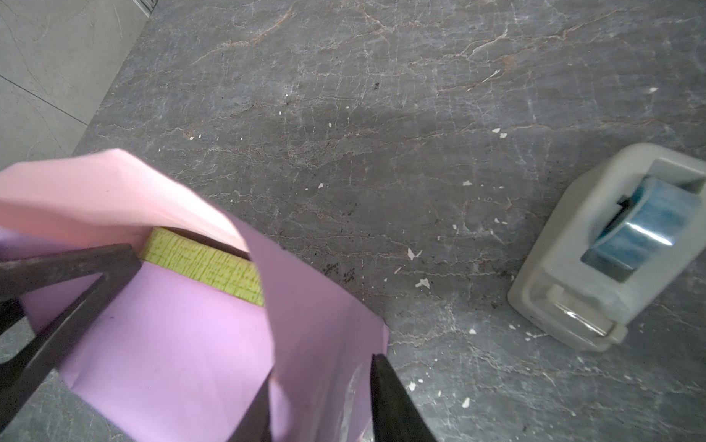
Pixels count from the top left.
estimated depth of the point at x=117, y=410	0.11 m
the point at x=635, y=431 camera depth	0.17 m
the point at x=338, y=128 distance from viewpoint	0.28 m
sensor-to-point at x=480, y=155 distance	0.24 m
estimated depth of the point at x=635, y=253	0.15 m
